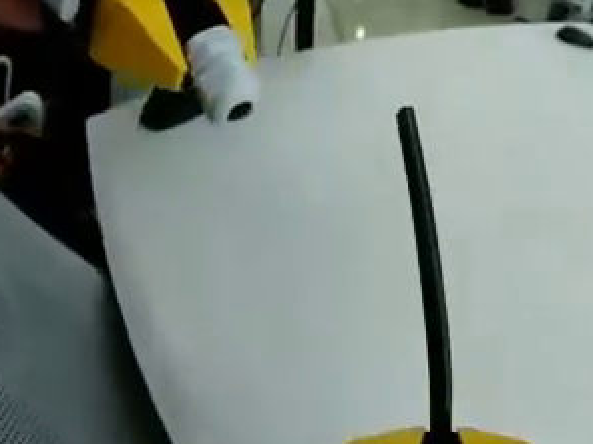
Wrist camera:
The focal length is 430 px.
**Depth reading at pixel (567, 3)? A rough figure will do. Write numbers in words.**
eighty-six inches

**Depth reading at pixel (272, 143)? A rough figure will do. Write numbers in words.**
eighteen inches

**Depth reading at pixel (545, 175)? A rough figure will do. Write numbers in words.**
sixteen inches

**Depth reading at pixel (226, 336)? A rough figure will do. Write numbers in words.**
twelve inches

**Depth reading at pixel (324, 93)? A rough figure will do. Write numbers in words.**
twenty-one inches

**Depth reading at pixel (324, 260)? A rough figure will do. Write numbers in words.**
thirteen inches

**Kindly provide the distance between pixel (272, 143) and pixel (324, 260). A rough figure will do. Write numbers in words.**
seven inches

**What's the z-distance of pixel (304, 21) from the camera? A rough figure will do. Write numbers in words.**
twenty-eight inches

